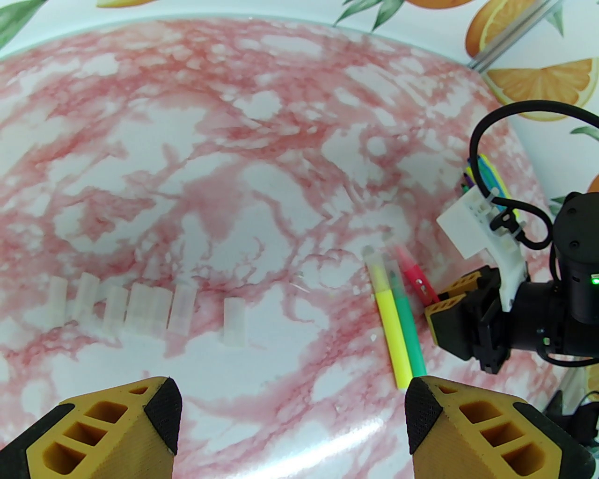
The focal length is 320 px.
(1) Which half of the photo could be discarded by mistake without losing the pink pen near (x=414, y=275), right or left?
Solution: left
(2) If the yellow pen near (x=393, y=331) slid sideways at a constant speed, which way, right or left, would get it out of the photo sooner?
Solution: right
